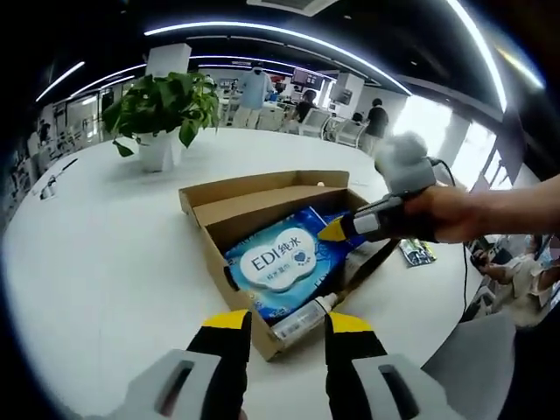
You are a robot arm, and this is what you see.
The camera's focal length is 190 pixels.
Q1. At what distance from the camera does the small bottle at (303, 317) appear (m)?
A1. About 0.201 m from the camera.

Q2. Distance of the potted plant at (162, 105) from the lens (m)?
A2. The depth is 0.275 m.

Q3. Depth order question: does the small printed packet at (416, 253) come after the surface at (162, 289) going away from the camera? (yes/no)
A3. yes

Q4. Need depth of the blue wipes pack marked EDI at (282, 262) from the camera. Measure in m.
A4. I'd estimate 0.239 m.

